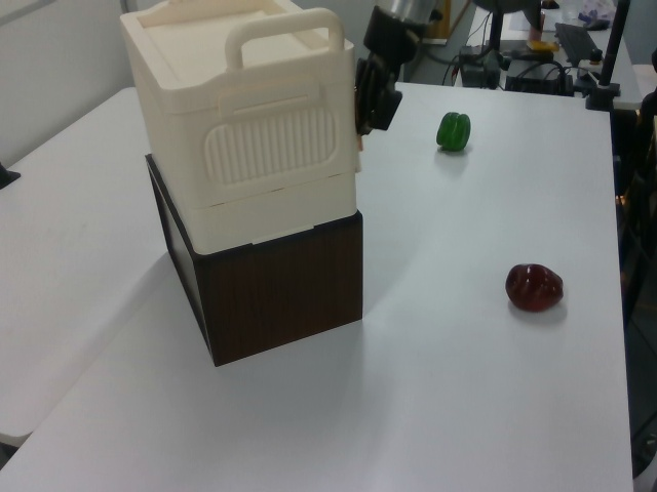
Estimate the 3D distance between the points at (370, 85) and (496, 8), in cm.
20.5
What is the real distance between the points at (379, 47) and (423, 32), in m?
0.061
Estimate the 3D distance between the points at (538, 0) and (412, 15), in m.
0.156
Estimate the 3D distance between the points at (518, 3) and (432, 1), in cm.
12.3
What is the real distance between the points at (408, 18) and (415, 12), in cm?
1.7
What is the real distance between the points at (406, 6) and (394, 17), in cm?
2.6
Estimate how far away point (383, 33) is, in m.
0.809
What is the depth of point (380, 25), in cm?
80.9
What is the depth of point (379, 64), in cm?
85.1
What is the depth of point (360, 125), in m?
0.893
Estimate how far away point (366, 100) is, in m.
0.865
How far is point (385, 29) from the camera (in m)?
0.806
